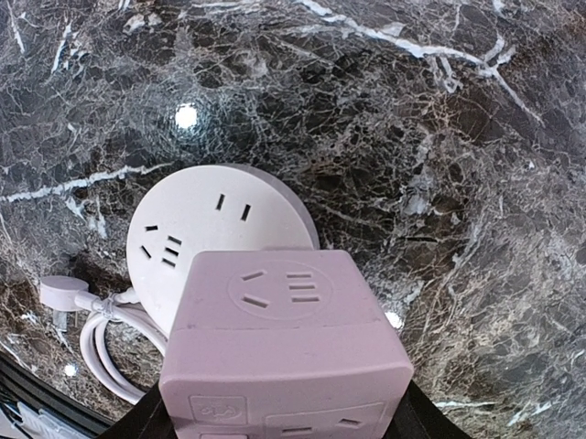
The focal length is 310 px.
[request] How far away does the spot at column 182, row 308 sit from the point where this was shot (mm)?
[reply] Approximately 79 millimeters.
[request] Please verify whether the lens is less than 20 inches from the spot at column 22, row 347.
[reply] Yes.
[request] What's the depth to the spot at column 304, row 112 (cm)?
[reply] Approximately 16 centimeters.
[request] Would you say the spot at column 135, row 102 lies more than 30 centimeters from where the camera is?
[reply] No.
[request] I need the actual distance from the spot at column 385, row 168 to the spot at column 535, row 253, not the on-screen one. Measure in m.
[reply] Approximately 0.11 meters.
